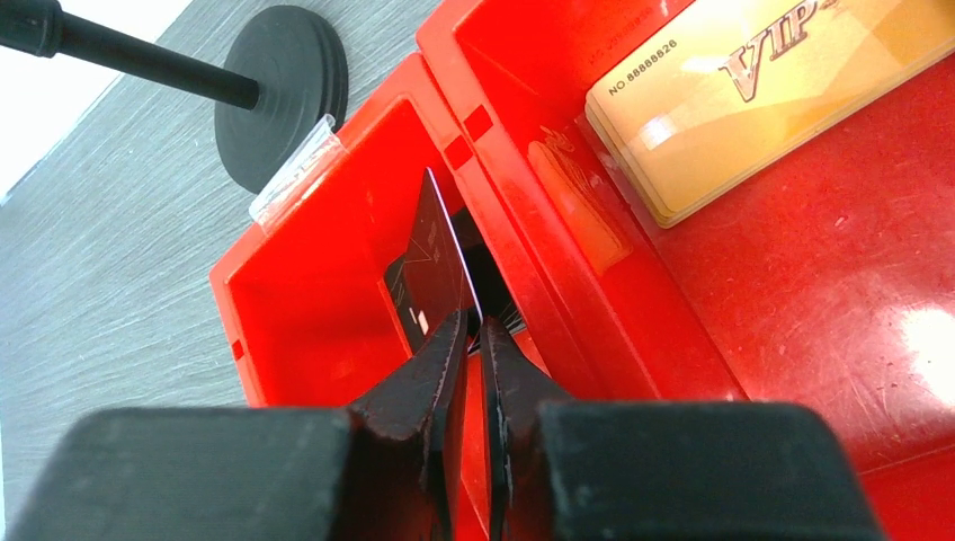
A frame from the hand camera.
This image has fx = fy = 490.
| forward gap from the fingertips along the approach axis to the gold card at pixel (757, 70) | 2.2 inches. |
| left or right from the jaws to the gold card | Right. |
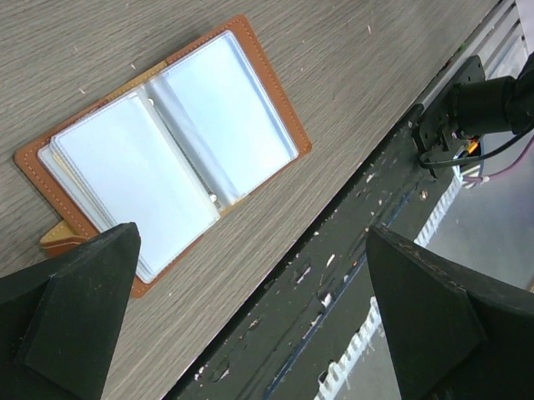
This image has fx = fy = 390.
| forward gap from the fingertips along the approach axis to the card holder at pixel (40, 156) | 2.1 inches. |
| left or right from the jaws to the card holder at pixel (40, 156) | Left. |
